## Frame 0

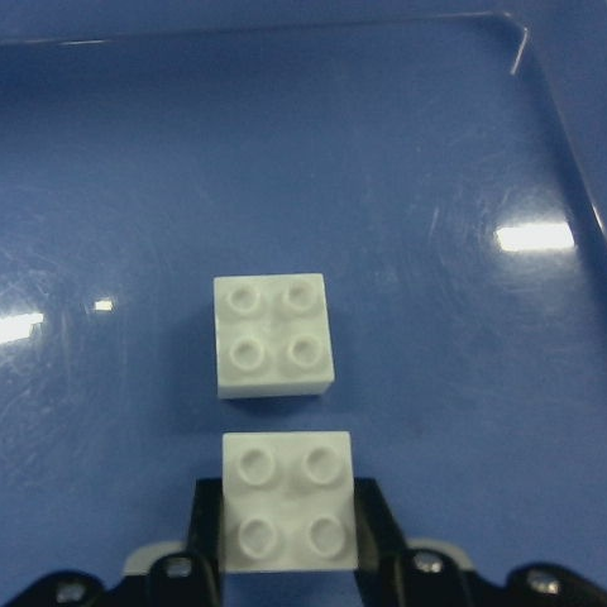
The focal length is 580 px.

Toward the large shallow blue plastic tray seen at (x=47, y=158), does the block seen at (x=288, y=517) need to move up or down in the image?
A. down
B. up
B

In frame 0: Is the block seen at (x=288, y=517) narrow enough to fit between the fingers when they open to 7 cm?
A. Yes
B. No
A

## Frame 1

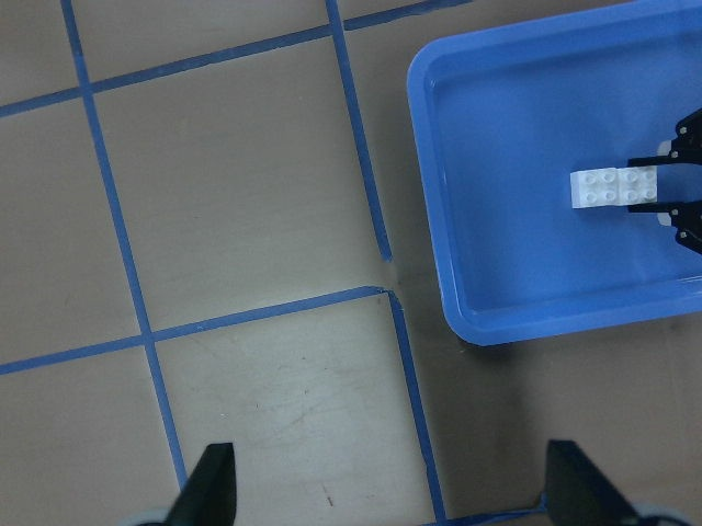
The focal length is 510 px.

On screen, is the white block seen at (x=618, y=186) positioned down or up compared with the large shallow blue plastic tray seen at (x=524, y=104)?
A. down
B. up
A

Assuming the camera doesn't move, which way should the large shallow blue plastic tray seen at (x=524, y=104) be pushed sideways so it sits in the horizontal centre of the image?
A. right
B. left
B

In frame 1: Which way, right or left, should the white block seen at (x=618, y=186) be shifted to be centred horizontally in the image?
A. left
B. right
A

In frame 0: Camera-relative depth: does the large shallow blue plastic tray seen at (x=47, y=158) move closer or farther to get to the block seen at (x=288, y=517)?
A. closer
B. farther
A

